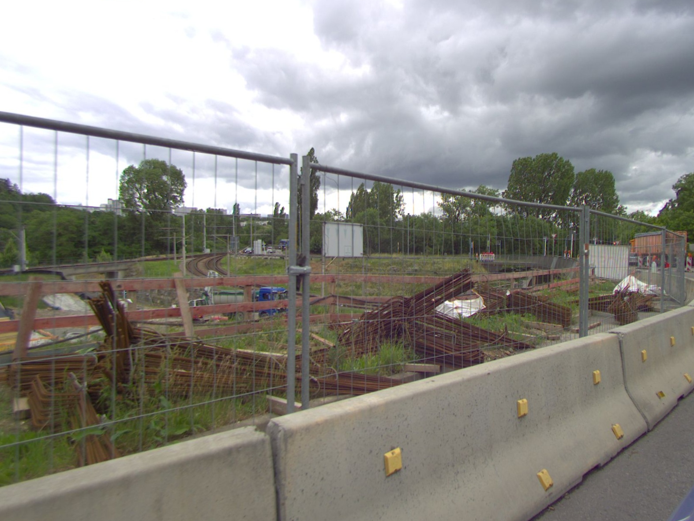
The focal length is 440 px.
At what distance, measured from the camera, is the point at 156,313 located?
59659mm

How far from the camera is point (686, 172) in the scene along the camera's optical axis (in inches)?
2587

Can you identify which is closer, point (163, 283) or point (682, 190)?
point (163, 283)

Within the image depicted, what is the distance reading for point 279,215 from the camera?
8.00ft

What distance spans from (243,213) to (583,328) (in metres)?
8.59

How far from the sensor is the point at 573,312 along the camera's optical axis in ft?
30.1

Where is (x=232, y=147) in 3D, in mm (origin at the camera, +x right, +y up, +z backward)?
(-562, 537, -2187)

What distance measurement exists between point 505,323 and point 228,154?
767cm

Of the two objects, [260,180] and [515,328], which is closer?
[260,180]

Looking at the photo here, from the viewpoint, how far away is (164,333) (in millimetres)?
39248

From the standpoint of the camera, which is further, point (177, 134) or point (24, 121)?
point (177, 134)

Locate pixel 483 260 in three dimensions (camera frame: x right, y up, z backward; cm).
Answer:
(1933, 3, -6083)

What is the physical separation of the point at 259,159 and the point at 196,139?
1.15ft

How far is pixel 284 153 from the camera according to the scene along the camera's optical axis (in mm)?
2356

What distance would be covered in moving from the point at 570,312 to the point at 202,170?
9017mm

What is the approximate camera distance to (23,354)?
3200 cm

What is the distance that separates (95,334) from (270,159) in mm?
6563

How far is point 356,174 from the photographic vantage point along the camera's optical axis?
2755mm

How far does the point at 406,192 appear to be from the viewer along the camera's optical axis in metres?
3.01

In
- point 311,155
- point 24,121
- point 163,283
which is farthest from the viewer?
point 163,283

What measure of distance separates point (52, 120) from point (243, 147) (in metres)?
0.78

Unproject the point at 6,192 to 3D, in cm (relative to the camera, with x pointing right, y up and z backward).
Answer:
(-124, 24, -166)

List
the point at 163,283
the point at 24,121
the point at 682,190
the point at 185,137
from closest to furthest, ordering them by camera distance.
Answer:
the point at 24,121 < the point at 185,137 < the point at 163,283 < the point at 682,190
